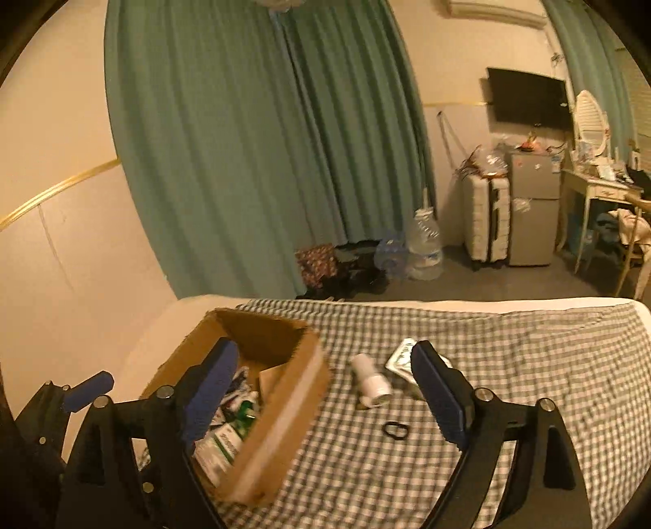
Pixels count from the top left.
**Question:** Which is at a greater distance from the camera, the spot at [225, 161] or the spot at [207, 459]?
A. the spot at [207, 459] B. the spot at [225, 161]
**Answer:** B.

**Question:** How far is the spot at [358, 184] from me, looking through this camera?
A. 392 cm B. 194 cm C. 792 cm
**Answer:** B.

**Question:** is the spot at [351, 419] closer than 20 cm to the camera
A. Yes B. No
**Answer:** B.

